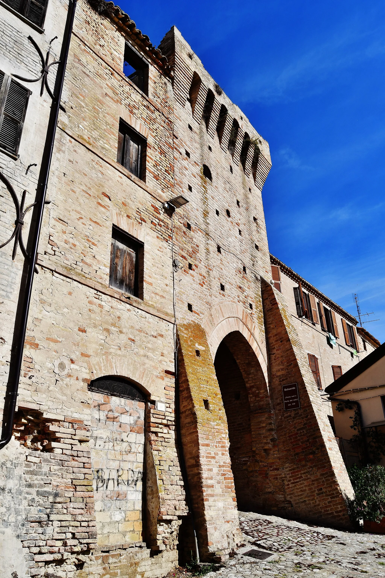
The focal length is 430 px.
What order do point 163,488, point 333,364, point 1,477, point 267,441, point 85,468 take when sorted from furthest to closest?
point 333,364 > point 267,441 > point 163,488 > point 85,468 > point 1,477

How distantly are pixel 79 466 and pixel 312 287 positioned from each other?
15.5 meters

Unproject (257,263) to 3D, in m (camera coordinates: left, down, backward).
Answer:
(-2.00, -0.80, -13.29)

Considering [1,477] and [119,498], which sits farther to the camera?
[119,498]

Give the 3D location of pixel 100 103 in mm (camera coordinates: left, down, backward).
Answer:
(1761, -3550, -8281)

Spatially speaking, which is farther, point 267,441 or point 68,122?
point 267,441

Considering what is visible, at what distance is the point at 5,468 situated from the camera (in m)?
4.78

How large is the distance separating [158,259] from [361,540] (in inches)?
263

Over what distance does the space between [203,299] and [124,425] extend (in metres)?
3.86

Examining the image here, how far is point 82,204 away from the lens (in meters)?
7.03

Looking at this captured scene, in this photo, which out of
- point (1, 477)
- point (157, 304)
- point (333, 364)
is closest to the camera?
point (1, 477)

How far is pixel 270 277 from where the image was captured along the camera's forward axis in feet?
44.7

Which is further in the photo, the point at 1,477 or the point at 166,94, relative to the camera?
the point at 166,94

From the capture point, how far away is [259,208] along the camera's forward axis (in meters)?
14.8

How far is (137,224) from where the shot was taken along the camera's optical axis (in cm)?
823

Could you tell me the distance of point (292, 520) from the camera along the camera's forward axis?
9641 mm

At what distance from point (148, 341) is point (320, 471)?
17.7 ft

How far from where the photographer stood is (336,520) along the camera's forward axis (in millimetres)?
9328

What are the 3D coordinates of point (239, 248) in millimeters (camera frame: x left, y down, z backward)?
(-1341, -1173, -12445)

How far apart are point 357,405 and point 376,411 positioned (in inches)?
25.7

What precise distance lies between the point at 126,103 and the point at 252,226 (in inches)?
237

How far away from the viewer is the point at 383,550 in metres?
7.50

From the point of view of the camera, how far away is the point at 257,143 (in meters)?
15.0
